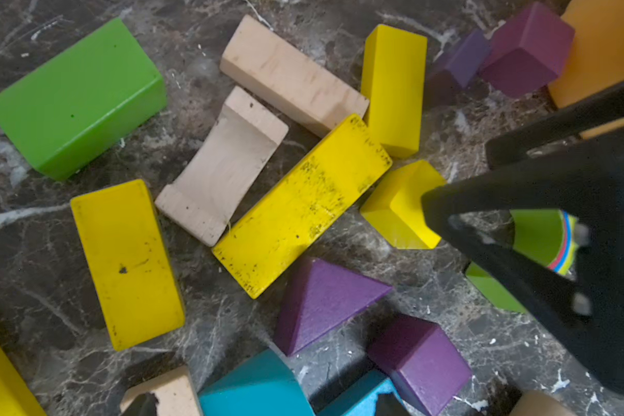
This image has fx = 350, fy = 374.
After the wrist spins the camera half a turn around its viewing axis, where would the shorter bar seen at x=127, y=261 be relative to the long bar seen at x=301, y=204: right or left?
Right
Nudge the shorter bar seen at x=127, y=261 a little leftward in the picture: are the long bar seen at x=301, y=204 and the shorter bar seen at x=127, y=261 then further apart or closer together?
Further apart
